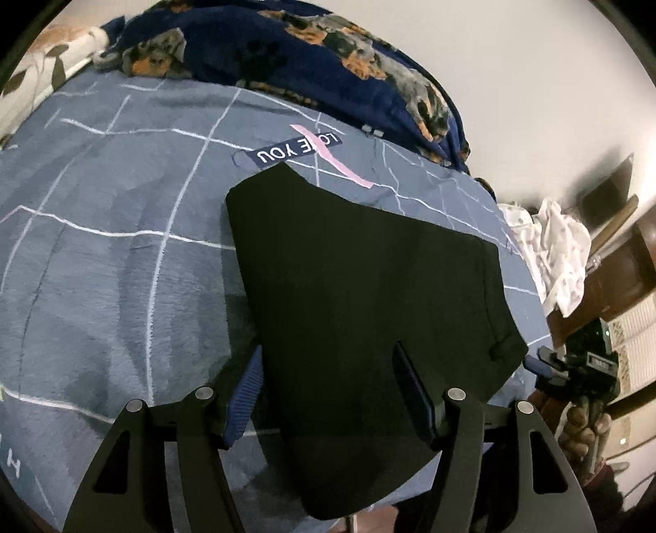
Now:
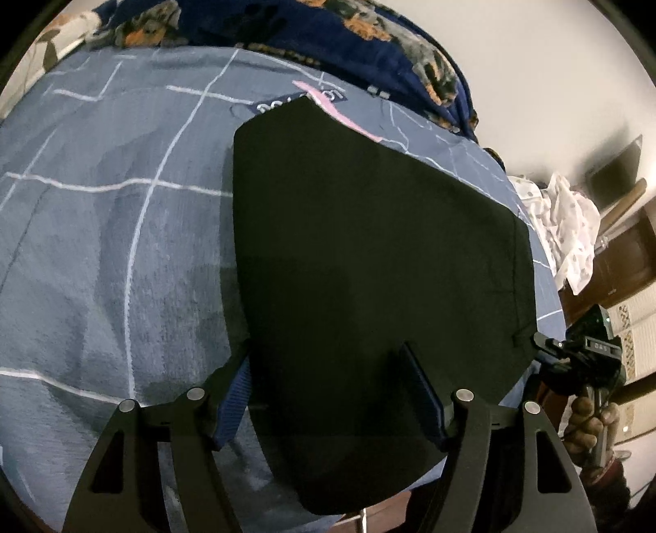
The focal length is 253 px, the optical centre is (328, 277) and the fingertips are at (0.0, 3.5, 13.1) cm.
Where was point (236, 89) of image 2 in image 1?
[237, 135]
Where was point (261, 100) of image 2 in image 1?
[261, 147]
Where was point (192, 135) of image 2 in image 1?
[198, 186]
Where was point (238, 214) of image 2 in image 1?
[241, 264]
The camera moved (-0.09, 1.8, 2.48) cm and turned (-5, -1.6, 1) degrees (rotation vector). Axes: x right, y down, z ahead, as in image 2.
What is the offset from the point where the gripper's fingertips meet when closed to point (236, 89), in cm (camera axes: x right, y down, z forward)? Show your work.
Same point in image 1: (237, 135)
Lens distortion: too large to triangulate
Estimated depth ≈ 18.3 cm
Right of the camera ≈ -9.0 cm
Down from the camera ≈ -18.2 cm
Offset = (right, down, depth) - fingertips = (-9.0, -18.2, 18.3) - (0.0, 3.5, 13.1) = (-9.0, -21.7, 5.2) cm
Would closing now pinch that exact spot? no
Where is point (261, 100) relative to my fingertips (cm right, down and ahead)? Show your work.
Same point in image 1: (261, 147)
Lens distortion: too large to triangulate
Estimated depth ≈ 19.3 cm
Right of the camera ≈ -6.4 cm
Down from the camera ≈ -17.0 cm
Offset = (right, down, depth) - fingertips = (-6.4, -17.0, 19.3) - (0.0, 3.5, 13.1) = (-6.4, -20.5, 6.2) cm
Would closing now pinch that exact spot? no
